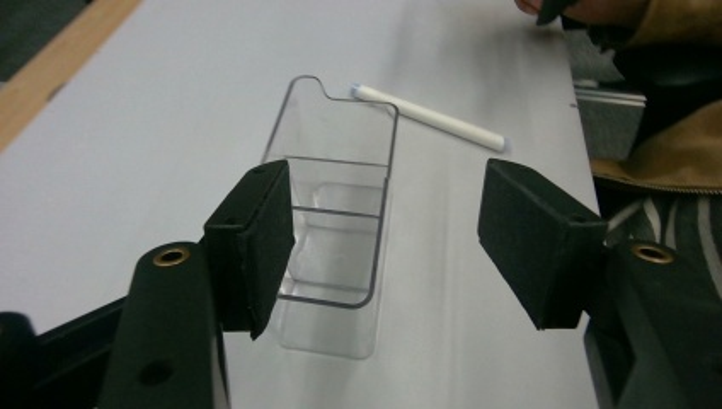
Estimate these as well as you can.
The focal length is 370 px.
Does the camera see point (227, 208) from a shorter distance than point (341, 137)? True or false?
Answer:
true
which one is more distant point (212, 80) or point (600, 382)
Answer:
point (212, 80)
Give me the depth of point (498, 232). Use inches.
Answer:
approx. 3.9 inches
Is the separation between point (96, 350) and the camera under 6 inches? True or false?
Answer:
true
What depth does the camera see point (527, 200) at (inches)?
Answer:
approx. 3.4 inches
